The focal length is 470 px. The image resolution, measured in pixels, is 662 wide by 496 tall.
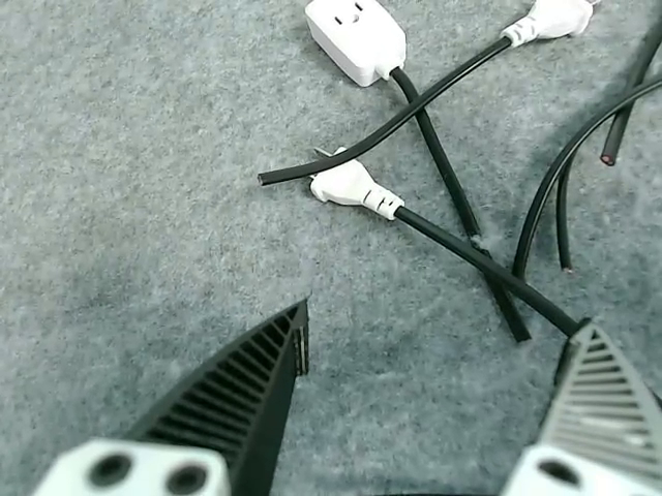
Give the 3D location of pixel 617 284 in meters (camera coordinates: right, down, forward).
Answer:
(0.102, 0.013, 0.167)

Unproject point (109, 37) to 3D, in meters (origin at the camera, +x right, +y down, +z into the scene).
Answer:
(-0.135, -0.128, 0.286)

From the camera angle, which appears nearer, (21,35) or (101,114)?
(101,114)

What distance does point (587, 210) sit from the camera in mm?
180

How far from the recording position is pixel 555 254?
0.18 metres

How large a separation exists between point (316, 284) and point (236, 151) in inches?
3.25

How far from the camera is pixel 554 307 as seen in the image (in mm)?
153

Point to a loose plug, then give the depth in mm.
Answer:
(351, 186), 194 mm

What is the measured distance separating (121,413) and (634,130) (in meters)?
0.24

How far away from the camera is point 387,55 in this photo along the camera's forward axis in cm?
21.3

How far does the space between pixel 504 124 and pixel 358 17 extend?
0.08m

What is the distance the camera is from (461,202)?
0.19 m

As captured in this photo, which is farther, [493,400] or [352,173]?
[352,173]

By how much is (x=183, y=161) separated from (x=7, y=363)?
0.12m

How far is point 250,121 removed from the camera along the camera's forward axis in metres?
0.23

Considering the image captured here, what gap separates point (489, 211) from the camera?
0.19m

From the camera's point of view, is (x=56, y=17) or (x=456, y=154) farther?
(x=56, y=17)

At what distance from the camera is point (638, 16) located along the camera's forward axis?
20.7 centimetres
